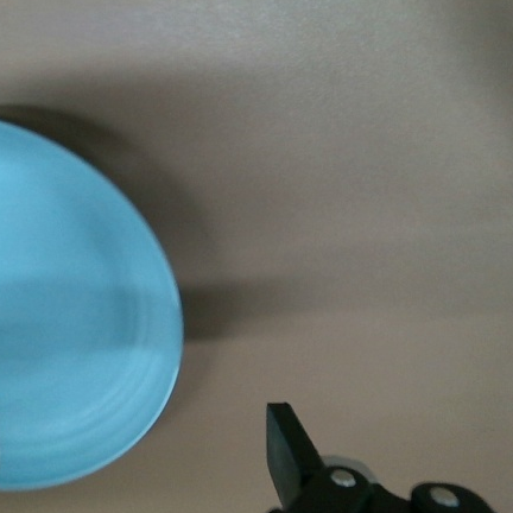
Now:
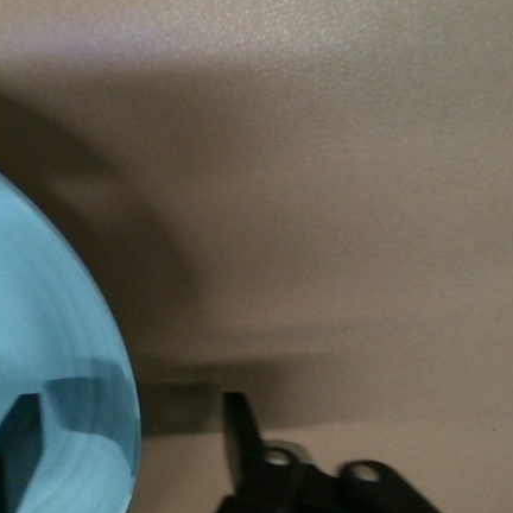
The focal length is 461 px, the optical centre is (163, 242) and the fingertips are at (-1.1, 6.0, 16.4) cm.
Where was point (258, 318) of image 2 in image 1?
[256, 249]
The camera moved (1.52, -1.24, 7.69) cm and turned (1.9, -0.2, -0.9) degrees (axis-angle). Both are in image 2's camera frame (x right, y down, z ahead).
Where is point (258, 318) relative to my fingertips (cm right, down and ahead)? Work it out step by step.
In image 1: (256, 249)
Lens distortion: small
With the camera's turn undone = (256, 249) rotated by (-1.9, 0.2, 0.9) degrees = (258, 266)
Parallax in y = 266 - 318 = -52 px
Pixels from centre = 266 - 242 = 24 px
Depth = (focal length * move down - pixels from centre * move ahead) / parallax = (461 * (-1.24) - 24 * 7.69) / (-52) = (-571.64 - 184.56) / (-52) = -756.2 / (-52) = 14.5 cm
Right of the camera = (x - centre x) * depth / focal length = (258 - 163) * 14.5 / 461 = 3.0 cm
Down from the camera = (y - centre y) * depth / focal length = (318 - 242) * 14.5 / 461 = 2.4 cm
Offset = (right, down, depth) - fingertips = (3.0, 2.4, 14.5) - (-1.1, 6.0, 16.4) = (4.1, -3.6, -1.9) cm
Between the fingers? no
